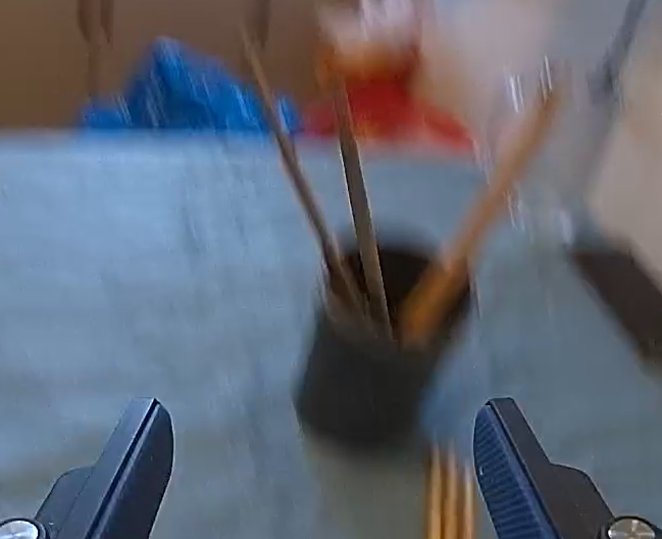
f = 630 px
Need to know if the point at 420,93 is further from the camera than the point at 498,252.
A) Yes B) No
A
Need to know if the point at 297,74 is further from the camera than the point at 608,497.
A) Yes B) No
A
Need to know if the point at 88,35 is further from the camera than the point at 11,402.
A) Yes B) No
A
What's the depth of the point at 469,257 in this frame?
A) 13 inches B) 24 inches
A
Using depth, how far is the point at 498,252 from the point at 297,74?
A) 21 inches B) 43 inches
B
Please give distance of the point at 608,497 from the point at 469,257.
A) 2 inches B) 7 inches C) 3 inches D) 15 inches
B
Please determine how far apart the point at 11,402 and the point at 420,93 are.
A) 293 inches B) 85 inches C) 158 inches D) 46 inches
D
